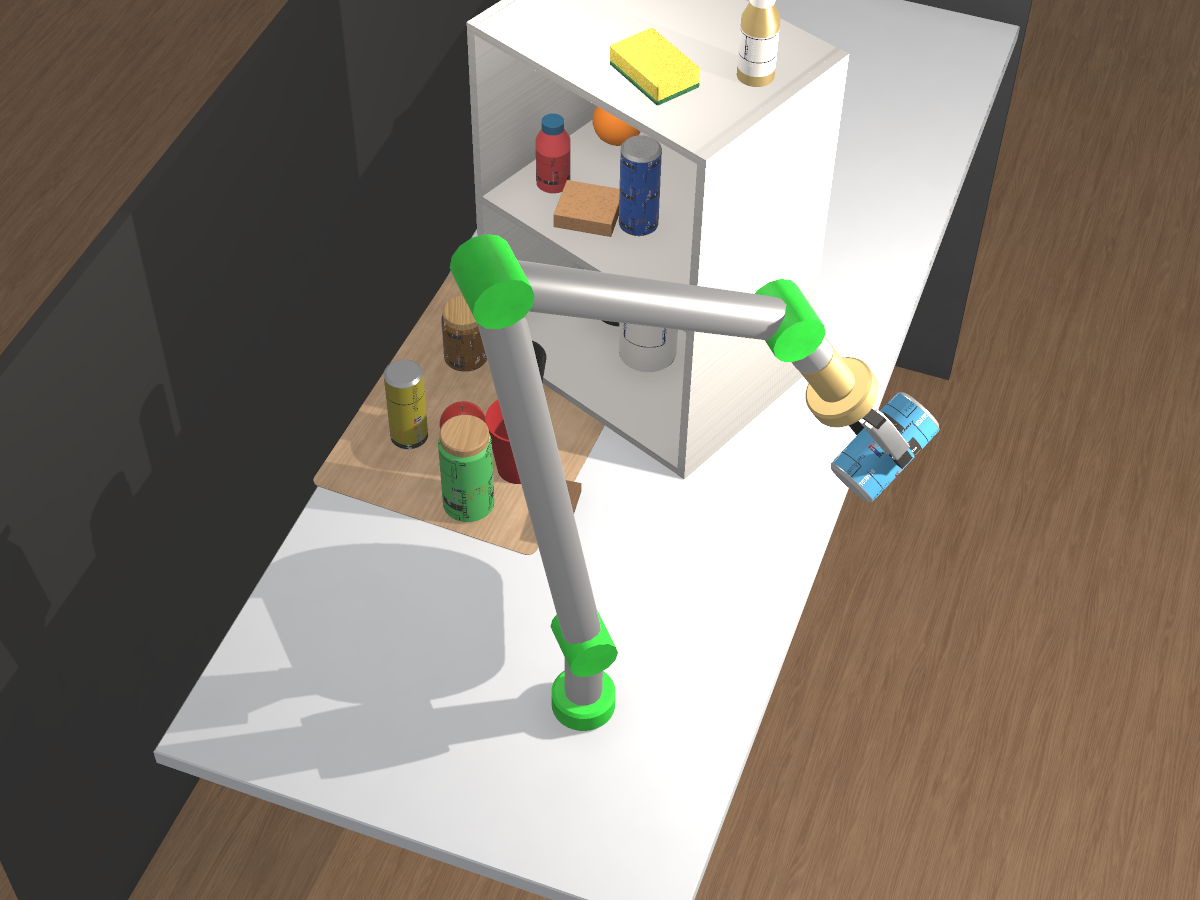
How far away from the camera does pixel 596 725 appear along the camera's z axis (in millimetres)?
2339

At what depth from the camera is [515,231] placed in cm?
266.9

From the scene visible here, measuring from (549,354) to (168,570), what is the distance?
720 mm

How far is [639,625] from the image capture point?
96.60 inches

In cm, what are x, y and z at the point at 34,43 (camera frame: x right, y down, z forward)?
(-140.5, -101.0, 470.5)

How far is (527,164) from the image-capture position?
8.539ft

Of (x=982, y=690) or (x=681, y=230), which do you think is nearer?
(x=681, y=230)

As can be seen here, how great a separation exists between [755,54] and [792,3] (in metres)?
1.160

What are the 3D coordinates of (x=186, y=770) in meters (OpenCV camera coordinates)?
(-0.508, 0.394, 2.327)

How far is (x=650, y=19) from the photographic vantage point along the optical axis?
2364mm

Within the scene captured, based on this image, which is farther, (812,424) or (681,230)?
(812,424)

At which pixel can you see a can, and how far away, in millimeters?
(406, 404), 2571 millimeters

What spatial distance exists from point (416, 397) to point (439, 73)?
3.670 feet

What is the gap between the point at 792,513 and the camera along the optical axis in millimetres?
2580

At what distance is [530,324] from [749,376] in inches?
14.63

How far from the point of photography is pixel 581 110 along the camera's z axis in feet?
8.646

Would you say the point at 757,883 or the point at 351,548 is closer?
the point at 351,548

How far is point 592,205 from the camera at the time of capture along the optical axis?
2515 millimetres
